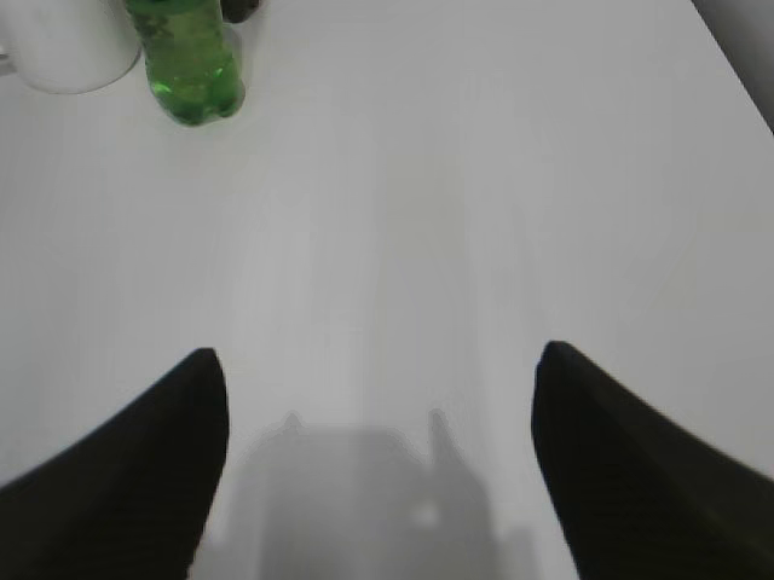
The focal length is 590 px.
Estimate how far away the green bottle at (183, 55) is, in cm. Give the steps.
Actual span ≈ 5.2 cm
Opposite edges: (146, 67), (227, 43)
Span in pixels = √((227 − 146)² + (67 − 43)²) = 84 px
Distance = focal length × actual span ÷ span in pixels = 590 × 5.2 ÷ 84 = 36.5 cm
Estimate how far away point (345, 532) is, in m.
0.26
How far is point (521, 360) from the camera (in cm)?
30.5
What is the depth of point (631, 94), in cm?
42.0
